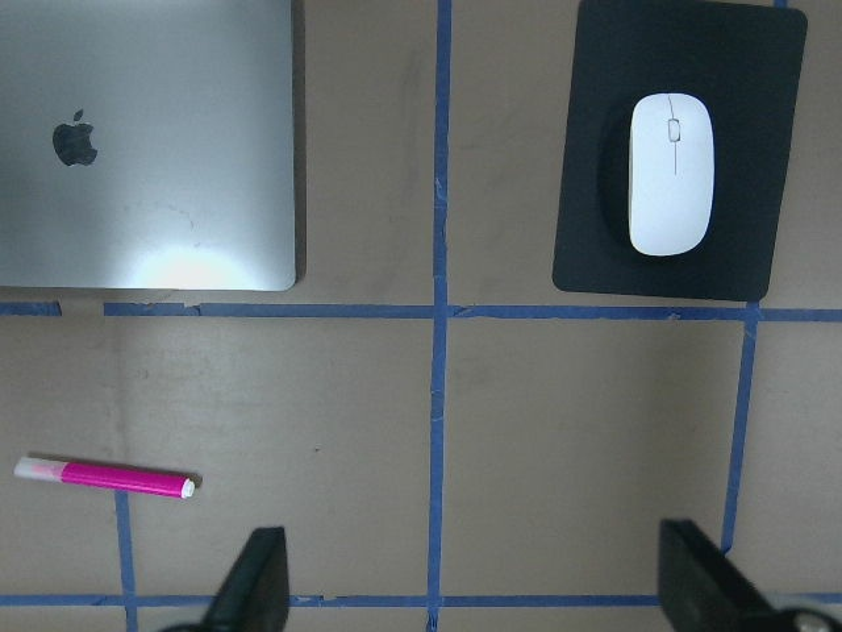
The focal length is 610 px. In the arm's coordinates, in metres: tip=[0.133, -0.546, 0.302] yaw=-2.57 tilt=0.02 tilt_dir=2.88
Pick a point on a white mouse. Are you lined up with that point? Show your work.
White mouse: pixel (671, 138)
Spot straight below the gripper: (436, 350)
Offset right in the picture ≈ 0.163 m
Offset up in the picture ≈ 0.150 m
Picture right, in the arm's axes = (cos(yaw), sin(yaw)) = (cos(-2.57), sin(-2.57)) = (-0.841, -0.541)
Picture up, in the arm's axes = (-sin(yaw), cos(yaw)) = (0.541, -0.841)
Move = offset right × picture right + offset up × picture up = 0.163 × (-0.841, -0.541) + 0.150 × (0.541, -0.841) = (-0.056, -0.214) m
Target = tip + move = (0.133, -0.546) + (-0.056, -0.214) = (0.077, -0.760) m
Length of the move = √((-0.056)² + (-0.214)²) = 0.221 m
Lined up (within 0.02 m)? 0.221 ≥ 0.02, so no
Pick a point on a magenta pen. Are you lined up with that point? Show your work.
Magenta pen: pixel (71, 473)
Spot straight below the gripper: (436, 350)
Offset right in the picture ≈ -0.280 m
Offset up in the picture ≈ -0.088 m
Picture right, in the arm's axes = (cos(yaw), sin(yaw)) = (cos(-2.57), sin(-2.57)) = (-0.841, -0.541)
Picture up, in the arm's axes = (-sin(yaw), cos(yaw)) = (0.541, -0.841)
Move = offset right × picture right + offset up × picture up = -0.280 × (-0.841, -0.541) + (-0.088) × (0.541, -0.841) = (0.188, 0.225) m
Target = tip + move = (0.133, -0.546) + (0.188, 0.225) = (0.321, -0.321) m
Length of the move = √(0.188² + 0.225²) = 0.293 m
Lined up (within 0.02 m)? 0.293 ≥ 0.02, so no
